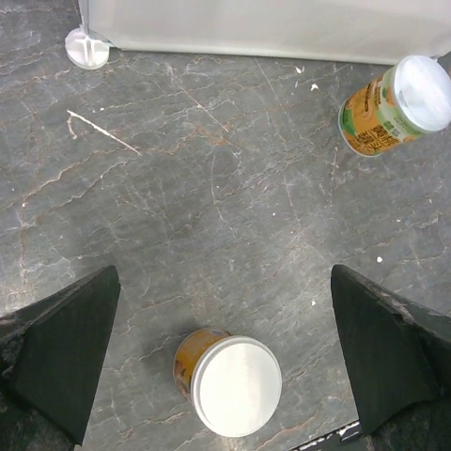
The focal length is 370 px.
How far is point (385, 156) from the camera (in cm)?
42.5
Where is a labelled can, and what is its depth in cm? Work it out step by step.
Location: (409, 102)
Edge pixels: (376, 79), (417, 137)
Apparent span = sqrt((417 - 376)**2 + (137 - 79)**2) = 71 px
Real span ~ 6.9 cm
Distance from the camera = focal length * real span / apparent span = 370 * 6.9 / 71 = 36.0 cm
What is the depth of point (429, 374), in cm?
7.5
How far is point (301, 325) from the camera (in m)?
0.355
